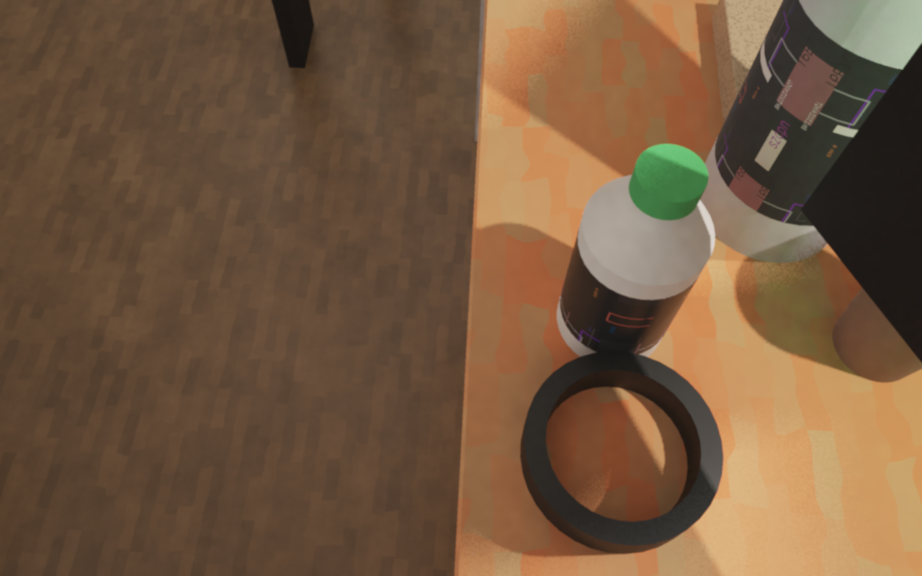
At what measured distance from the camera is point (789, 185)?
0.381 m

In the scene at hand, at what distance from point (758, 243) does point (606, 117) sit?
134 millimetres

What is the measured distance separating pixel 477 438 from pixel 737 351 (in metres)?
0.155

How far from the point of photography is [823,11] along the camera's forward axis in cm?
30.9

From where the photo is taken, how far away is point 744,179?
0.401m

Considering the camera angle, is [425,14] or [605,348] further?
[425,14]

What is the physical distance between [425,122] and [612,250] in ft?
4.755

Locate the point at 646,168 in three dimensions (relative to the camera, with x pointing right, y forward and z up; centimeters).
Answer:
(7.6, 30.3, 4.9)

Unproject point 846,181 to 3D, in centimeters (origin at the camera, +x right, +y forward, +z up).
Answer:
(13.4, 25.5, 3.7)

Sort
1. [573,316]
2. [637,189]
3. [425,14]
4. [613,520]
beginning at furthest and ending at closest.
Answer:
[425,14]
[573,316]
[613,520]
[637,189]

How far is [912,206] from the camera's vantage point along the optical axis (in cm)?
23.2

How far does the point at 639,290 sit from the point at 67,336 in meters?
1.406

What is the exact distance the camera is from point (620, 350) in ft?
1.262

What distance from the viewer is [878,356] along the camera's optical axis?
1.249 ft

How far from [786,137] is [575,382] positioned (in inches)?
6.29

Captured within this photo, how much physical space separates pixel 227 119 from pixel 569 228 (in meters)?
1.448

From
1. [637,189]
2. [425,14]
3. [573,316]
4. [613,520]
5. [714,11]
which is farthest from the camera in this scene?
[425,14]

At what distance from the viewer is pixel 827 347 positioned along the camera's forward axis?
413mm

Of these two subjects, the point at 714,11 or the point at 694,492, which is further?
the point at 714,11

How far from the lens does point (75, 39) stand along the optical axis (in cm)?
183.4

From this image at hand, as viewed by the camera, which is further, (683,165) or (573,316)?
(573,316)

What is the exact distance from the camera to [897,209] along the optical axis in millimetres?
238

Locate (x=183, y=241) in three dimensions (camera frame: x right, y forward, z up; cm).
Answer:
(-58.7, 155.1, 9.8)
